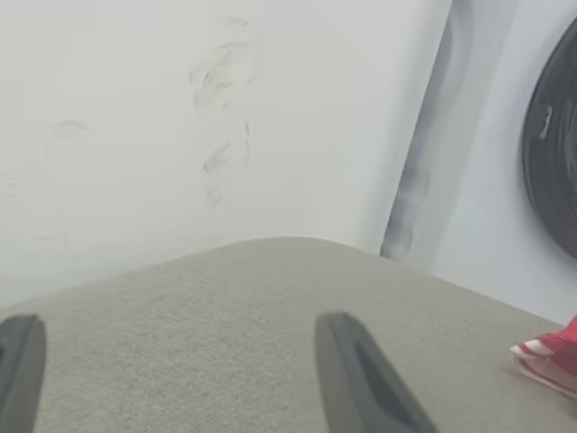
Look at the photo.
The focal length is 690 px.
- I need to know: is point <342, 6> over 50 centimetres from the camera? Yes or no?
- yes
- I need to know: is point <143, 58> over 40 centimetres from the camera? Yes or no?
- yes
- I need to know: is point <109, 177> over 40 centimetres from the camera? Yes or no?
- yes
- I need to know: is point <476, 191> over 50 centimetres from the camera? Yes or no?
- yes
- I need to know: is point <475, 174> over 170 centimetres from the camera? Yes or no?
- no
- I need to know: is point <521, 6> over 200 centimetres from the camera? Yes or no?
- no
